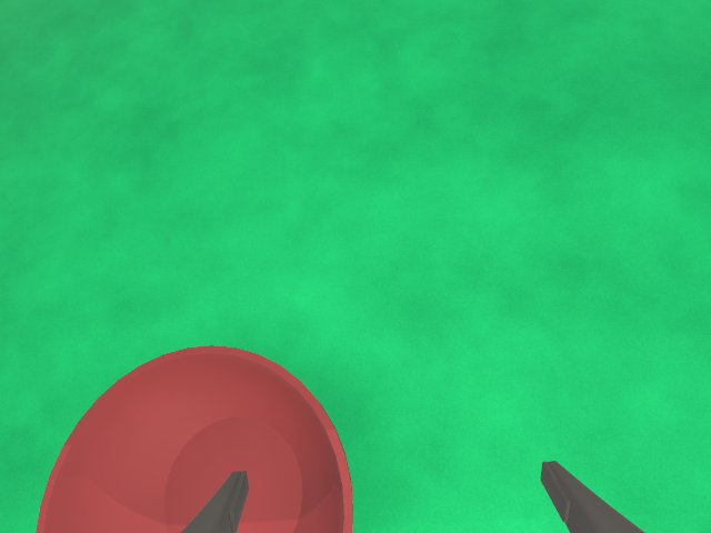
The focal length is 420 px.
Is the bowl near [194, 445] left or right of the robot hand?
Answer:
left
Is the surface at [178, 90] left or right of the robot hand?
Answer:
left
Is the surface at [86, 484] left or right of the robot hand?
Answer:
left
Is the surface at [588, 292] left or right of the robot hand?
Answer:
right
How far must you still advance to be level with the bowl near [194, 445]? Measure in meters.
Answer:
0.039
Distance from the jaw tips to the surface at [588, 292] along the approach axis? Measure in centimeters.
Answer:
6.4
